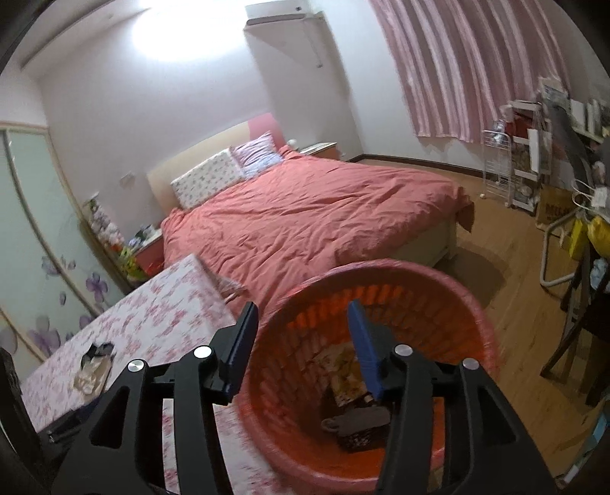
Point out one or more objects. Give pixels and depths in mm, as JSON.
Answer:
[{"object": "orange basket", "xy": [438, 281], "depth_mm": 244}]

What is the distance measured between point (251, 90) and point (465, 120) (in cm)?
216.1

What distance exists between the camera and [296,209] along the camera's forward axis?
3.930 ft

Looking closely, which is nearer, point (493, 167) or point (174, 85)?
point (493, 167)

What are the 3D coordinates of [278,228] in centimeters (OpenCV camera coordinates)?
(-12.3, -9.4, 108.6)

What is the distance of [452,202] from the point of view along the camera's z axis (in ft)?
2.91

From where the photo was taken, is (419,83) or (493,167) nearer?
(493,167)

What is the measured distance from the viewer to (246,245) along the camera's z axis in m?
1.04

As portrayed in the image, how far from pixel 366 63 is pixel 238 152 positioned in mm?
1817

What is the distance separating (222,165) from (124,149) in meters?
1.12

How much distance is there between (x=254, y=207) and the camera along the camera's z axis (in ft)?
4.72

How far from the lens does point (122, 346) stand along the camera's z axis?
1.032ft

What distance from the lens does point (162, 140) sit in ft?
6.15

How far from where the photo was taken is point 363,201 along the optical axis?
38.94 inches

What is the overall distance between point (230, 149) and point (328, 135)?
126.8 cm

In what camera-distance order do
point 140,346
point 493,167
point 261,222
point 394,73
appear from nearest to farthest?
point 140,346 < point 261,222 < point 493,167 < point 394,73

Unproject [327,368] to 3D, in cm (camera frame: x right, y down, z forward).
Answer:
(3.8, 20.3, 36.2)

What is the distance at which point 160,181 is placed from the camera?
195.2 centimetres
